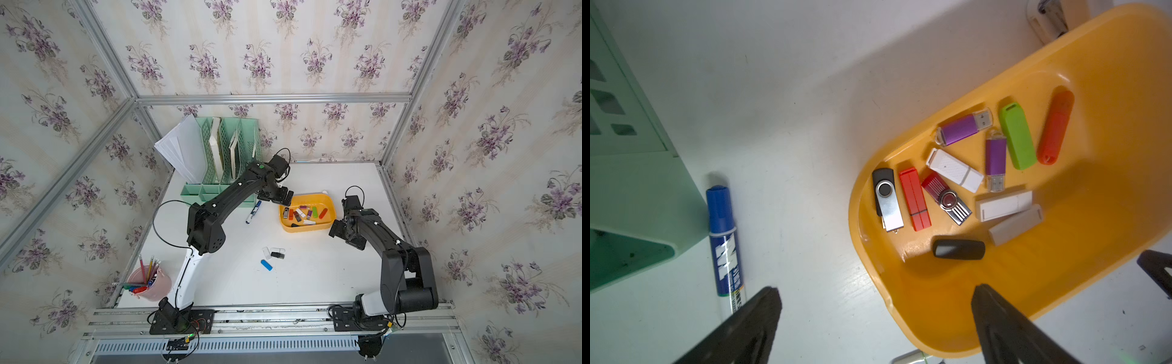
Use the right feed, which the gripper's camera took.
Input: Which way is the storage box at (1110, 63), left or right of the gripper jaws?
Output: Right.
Input: Which way is the blue marker at (723, 234), left or right of the gripper jaws?
Output: Left.
Input: In the approach direction, what's the distance between the fingertips and the blue marker at (723, 234)?
Output: 0.064 metres.
Input: Using the camera on my hand, how far up or down is the storage box at (1110, 63) from where I point?
Output: 0.092 metres up.
